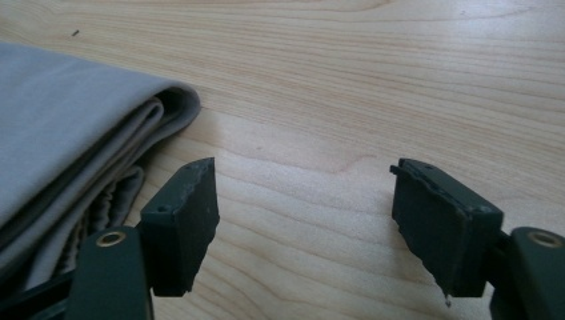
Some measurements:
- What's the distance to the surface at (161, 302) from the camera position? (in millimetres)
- 114 millimetres
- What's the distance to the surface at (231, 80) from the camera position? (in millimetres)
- 161 millimetres
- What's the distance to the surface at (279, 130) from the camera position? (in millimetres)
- 140 millimetres
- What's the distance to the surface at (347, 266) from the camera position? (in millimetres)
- 108 millimetres
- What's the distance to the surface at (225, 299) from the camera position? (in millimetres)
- 112 millimetres
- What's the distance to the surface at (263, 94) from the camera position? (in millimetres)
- 151 millimetres
